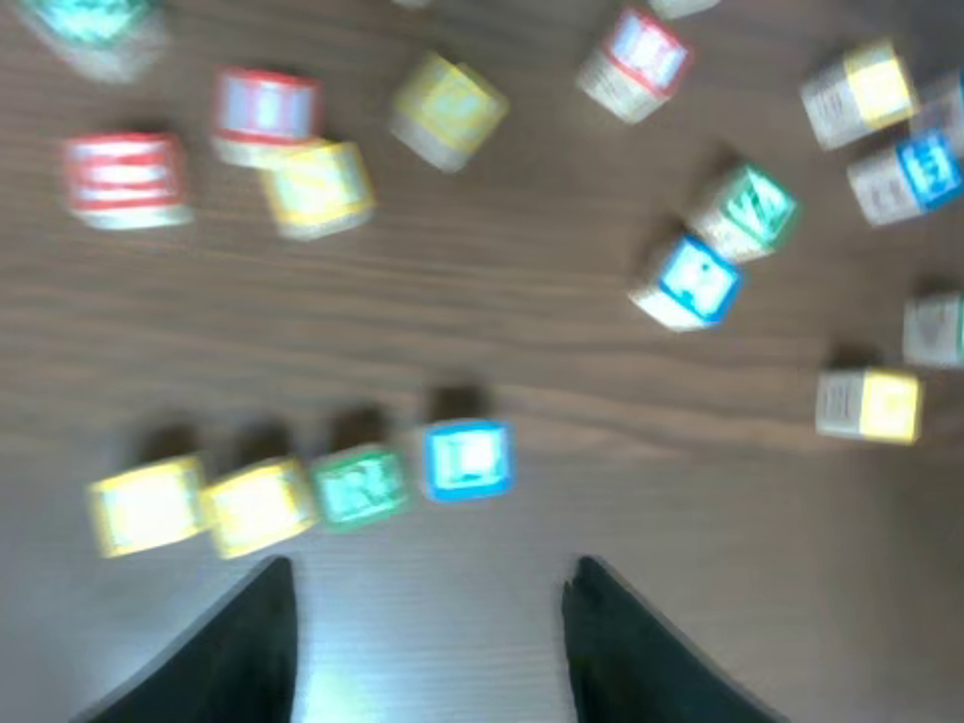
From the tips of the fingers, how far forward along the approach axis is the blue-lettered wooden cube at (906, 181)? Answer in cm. 25.6 cm
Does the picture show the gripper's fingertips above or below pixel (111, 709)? above
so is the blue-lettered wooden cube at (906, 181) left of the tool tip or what no
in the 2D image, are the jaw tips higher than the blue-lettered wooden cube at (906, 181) no
